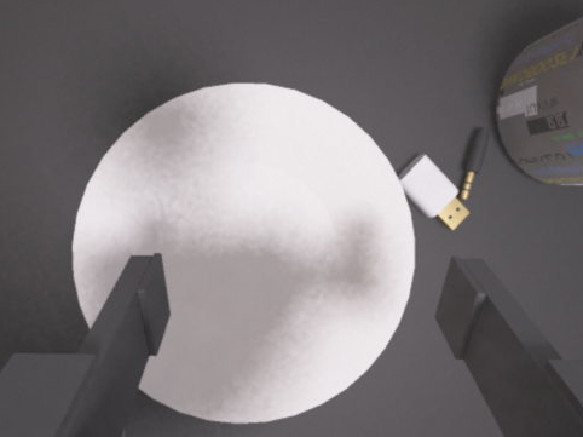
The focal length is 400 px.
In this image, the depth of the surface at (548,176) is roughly 19.5 centimetres.
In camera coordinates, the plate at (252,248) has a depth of 18.4 centimetres.
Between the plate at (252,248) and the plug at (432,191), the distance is 8.8 centimetres.
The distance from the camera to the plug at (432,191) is 19.1 centimetres.
